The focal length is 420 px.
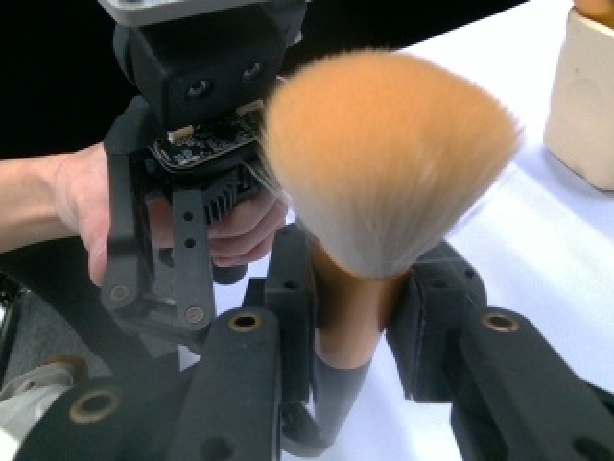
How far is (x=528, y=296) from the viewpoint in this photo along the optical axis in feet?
0.839

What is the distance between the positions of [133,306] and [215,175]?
0.173ft

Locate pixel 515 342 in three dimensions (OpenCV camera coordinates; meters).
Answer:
(0.032, 0.017, 0.064)

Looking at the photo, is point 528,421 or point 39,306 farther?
point 39,306

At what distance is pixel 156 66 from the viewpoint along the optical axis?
0.404 ft

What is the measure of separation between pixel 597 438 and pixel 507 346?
0.019 meters

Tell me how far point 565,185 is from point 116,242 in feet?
1.011

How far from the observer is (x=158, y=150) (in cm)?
14.3

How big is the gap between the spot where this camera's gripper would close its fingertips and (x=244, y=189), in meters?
0.068

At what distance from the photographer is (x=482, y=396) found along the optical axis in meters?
0.062

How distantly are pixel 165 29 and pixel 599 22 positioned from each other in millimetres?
256

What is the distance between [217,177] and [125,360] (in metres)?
0.498

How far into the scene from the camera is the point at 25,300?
1488 mm

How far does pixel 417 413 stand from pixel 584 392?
0.635 ft

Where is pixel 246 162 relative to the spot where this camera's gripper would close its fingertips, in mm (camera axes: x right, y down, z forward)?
(-32, -32, 42)

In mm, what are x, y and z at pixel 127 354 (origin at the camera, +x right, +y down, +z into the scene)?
(-238, 164, 553)

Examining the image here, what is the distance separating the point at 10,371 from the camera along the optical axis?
1291 mm

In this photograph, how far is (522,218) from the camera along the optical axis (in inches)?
11.62

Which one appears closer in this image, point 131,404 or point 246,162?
point 131,404

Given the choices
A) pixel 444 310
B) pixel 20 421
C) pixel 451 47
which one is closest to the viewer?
pixel 444 310

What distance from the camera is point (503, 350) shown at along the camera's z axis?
2.47 inches

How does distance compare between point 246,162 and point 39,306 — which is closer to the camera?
point 246,162

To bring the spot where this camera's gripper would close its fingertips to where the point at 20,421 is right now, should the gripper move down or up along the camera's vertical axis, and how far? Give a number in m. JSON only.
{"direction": "down", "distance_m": 0.158}

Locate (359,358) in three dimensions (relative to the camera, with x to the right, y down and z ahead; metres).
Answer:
(0.013, 0.032, 0.104)

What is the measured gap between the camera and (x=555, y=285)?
10.09 inches

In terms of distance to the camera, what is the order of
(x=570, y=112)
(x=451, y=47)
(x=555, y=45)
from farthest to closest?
1. (x=451, y=47)
2. (x=555, y=45)
3. (x=570, y=112)

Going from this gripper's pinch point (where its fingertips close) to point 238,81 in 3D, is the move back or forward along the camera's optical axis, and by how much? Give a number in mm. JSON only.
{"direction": "forward", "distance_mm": 34}
